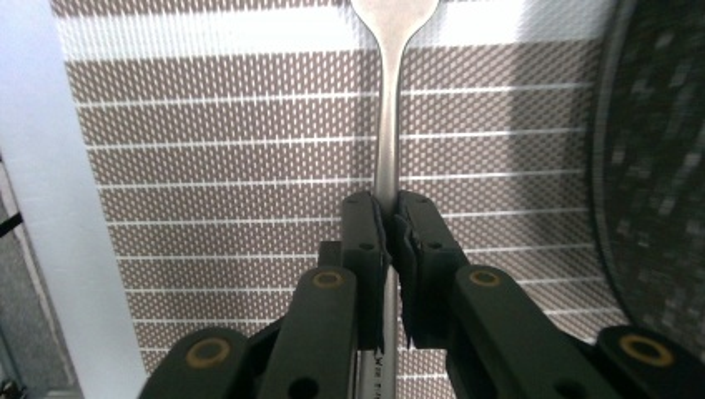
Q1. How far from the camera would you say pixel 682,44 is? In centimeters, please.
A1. 8.6 centimetres.

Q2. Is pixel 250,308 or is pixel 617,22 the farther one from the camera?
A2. Pixel 250,308.

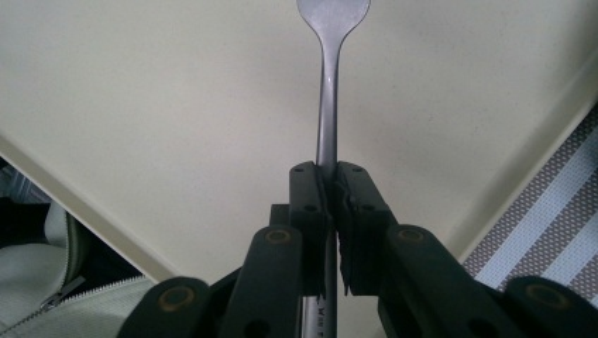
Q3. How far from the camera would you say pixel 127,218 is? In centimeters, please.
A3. 22.2 centimetres.

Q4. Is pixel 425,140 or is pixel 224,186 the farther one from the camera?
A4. Pixel 224,186.

